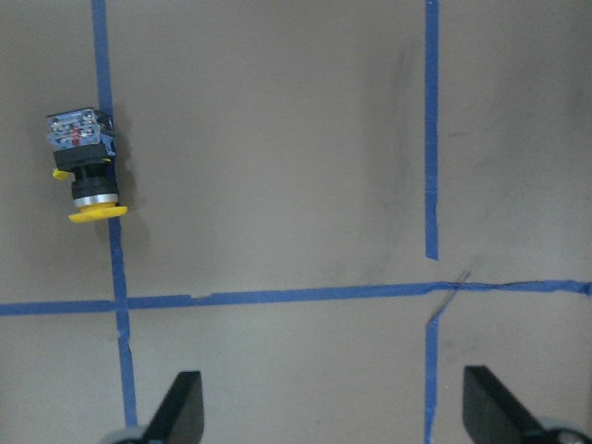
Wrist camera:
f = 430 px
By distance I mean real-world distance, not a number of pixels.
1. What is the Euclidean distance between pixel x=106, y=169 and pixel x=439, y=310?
27.3 cm.
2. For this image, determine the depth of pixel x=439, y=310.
34.0 cm.
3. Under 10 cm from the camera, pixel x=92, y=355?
No.
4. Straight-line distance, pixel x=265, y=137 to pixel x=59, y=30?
16.7 cm.
